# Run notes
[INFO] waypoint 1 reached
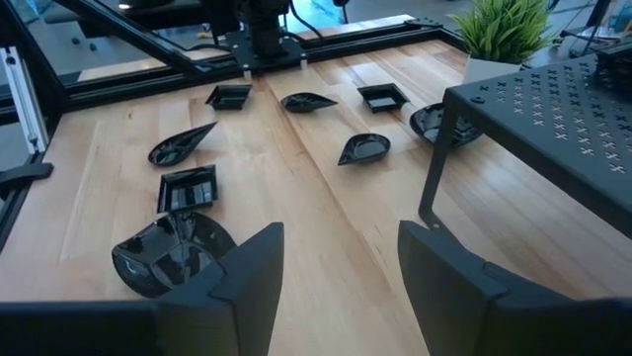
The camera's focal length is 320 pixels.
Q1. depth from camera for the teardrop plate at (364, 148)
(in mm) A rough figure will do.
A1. 387

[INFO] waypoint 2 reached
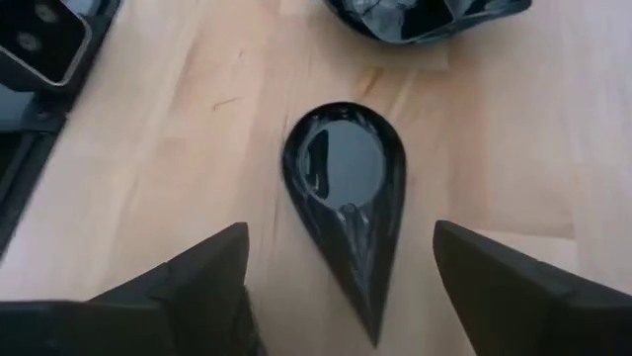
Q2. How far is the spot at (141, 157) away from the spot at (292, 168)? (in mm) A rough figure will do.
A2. 80

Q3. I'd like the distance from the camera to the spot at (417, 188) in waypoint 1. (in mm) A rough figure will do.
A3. 350

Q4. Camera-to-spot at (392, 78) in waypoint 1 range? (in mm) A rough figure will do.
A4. 548

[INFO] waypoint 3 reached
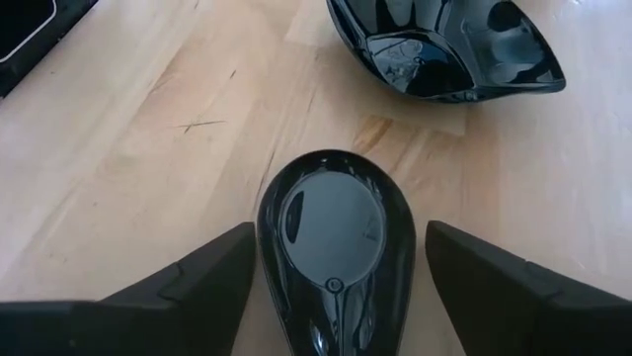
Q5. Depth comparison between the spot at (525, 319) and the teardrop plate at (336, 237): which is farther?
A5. teardrop plate at (336, 237)

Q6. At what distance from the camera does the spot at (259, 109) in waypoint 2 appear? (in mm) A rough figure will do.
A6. 157

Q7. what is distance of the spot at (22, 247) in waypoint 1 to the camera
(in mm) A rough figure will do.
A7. 317

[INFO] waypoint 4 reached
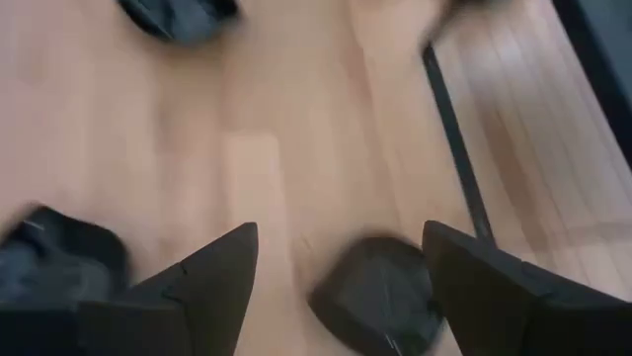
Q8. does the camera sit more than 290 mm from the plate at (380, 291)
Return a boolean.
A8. false

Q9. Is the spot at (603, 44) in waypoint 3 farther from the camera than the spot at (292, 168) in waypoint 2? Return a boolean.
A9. true

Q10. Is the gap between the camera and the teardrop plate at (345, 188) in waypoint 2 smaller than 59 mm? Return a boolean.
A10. false

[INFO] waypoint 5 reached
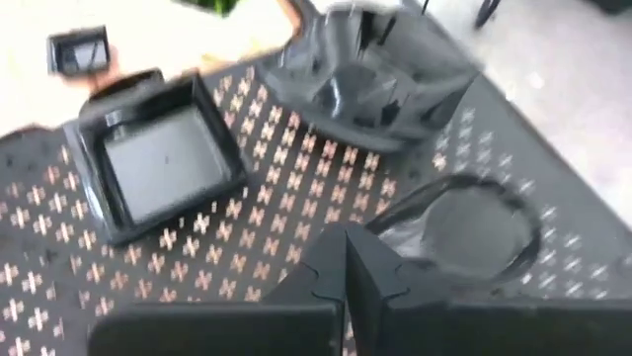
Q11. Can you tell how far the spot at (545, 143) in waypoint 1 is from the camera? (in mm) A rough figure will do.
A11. 177

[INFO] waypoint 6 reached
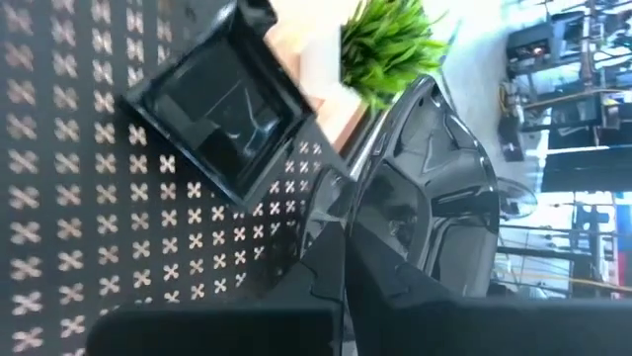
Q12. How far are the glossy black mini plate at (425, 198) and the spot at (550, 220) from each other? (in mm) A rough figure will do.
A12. 4043

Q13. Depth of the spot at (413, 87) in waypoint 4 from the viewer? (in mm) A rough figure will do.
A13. 310

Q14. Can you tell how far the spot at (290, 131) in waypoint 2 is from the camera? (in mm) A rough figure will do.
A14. 151

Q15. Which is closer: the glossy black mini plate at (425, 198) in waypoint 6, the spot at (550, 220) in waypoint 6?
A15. glossy black mini plate at (425, 198) in waypoint 6

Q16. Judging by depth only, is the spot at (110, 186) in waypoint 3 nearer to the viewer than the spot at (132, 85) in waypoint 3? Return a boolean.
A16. true

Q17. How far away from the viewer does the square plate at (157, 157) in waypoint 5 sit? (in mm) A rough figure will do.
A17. 146

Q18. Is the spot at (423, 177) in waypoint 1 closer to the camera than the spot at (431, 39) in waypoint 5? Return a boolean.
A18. false

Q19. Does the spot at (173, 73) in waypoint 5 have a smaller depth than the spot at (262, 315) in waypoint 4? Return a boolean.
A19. false

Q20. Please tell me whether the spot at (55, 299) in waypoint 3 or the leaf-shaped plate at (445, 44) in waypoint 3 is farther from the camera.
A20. leaf-shaped plate at (445, 44) in waypoint 3

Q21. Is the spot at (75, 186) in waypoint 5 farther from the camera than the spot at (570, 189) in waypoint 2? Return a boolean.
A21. true

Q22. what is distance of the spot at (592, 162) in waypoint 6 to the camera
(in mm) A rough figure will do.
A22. 3342

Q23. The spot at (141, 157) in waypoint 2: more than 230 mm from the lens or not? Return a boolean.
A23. false

